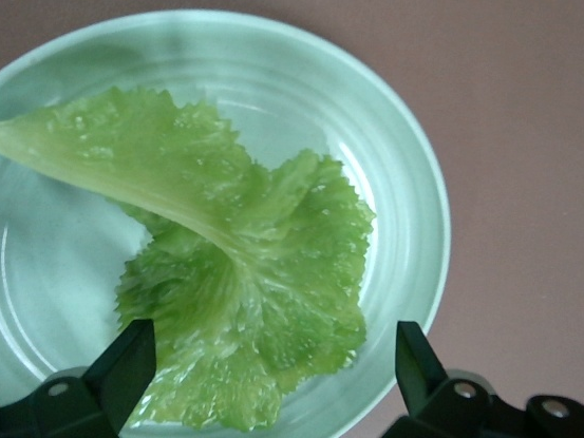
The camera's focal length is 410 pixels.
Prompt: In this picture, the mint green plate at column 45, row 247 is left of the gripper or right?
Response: left

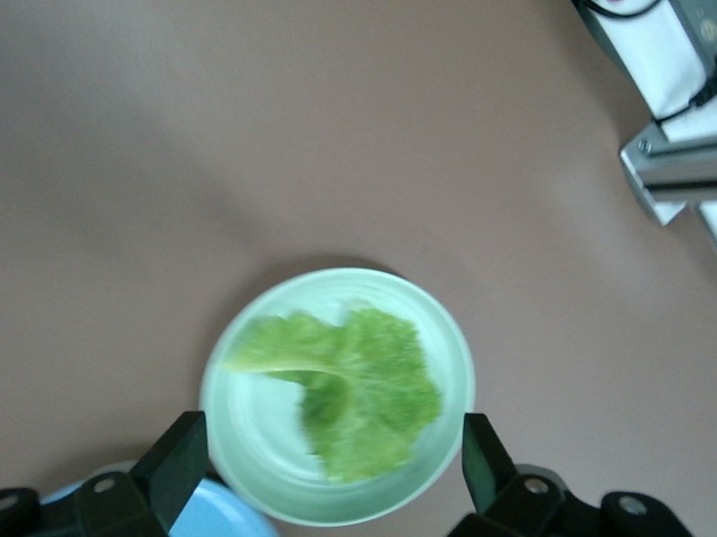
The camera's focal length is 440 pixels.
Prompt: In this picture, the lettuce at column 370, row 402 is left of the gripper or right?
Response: right

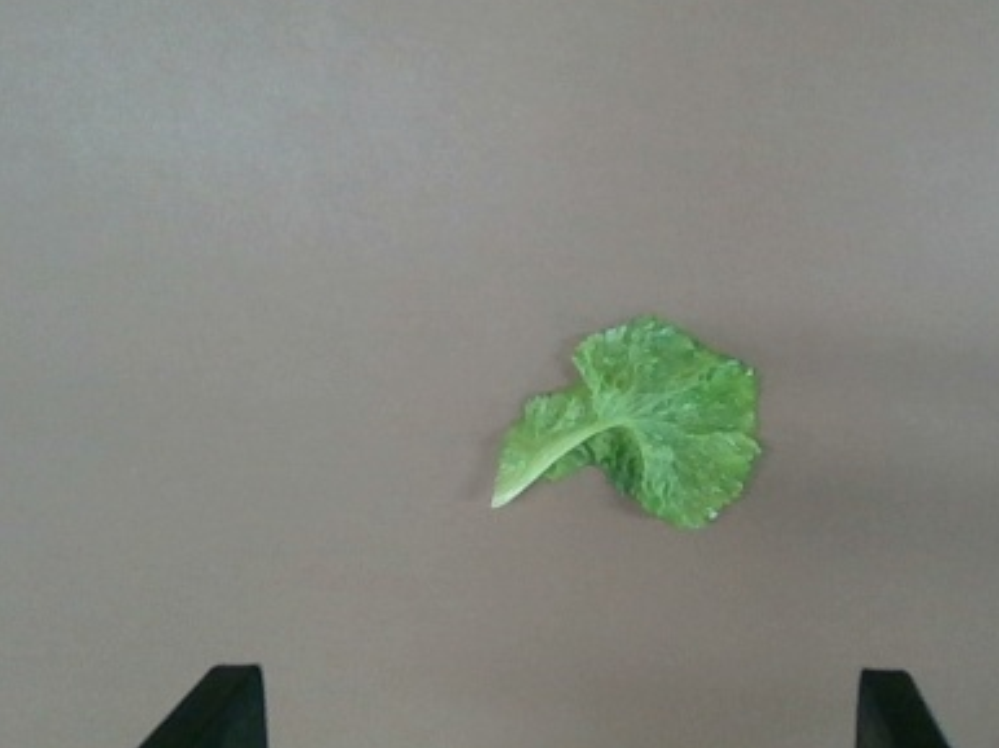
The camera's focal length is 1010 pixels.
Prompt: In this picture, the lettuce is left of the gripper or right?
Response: right

